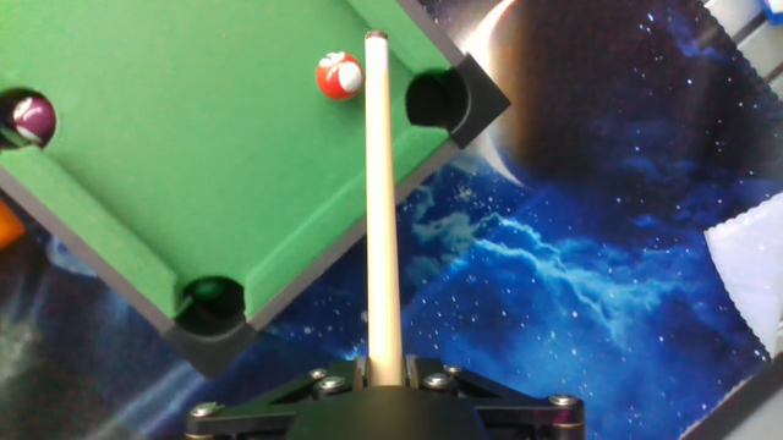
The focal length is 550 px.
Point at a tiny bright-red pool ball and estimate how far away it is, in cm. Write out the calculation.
Location: (339, 75)
Endpoints: (339, 51), (339, 99)
Apparent span = 99 − 51 = 48 px
Actual span ≈ 2.5 cm
Distance = focal length × actual span ÷ apparent span = 550 × 2.5 ÷ 48 = 28.6 cm
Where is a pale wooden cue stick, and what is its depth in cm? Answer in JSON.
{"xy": [381, 209], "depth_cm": 18.1}
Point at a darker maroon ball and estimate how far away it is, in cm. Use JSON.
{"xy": [32, 119], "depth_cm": 30.0}
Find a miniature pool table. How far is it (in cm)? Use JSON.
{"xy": [184, 159], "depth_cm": 30.9}
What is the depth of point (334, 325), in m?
0.387
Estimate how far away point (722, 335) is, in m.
0.422
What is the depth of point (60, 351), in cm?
36.6
